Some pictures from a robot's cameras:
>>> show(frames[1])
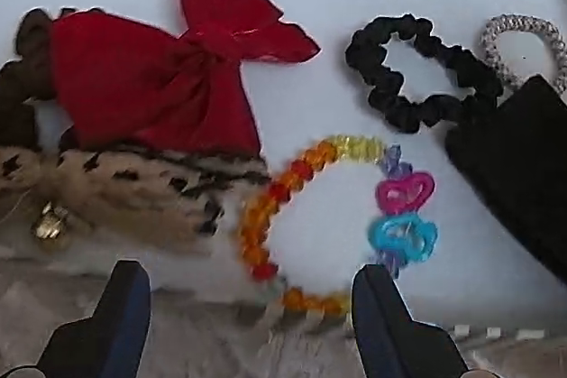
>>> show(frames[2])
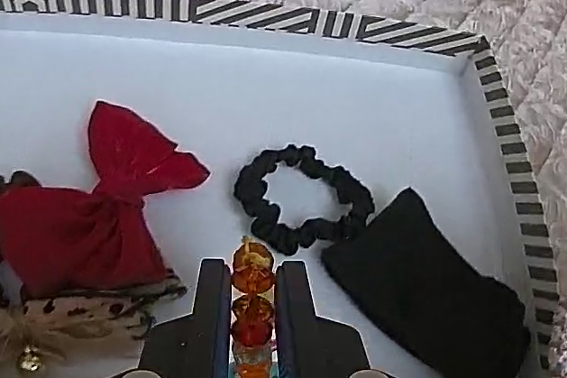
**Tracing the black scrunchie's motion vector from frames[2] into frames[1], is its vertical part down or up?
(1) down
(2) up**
2

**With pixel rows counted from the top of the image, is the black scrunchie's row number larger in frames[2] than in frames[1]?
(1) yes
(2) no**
1

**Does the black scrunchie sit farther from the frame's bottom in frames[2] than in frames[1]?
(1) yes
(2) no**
2

